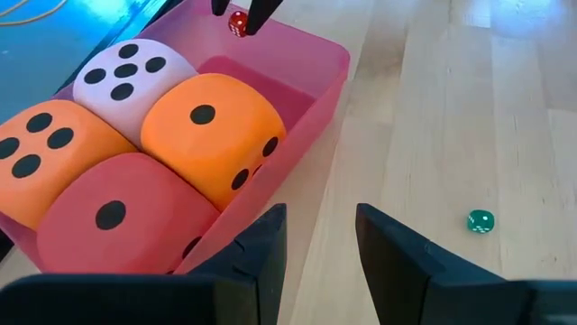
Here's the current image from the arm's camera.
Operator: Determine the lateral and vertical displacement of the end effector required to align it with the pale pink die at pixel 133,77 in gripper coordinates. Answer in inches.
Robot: You'd move 4.9 inches left and 1.7 inches up.
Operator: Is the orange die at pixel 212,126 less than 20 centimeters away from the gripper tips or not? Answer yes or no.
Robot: Yes
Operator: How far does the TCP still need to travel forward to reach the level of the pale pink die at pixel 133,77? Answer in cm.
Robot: Approximately 12.3 centimeters.
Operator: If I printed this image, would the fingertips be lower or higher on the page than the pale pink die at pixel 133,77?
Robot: In the image, the fingertips appear lower than the pale pink die at pixel 133,77.
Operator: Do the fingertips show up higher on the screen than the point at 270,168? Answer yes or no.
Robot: No.
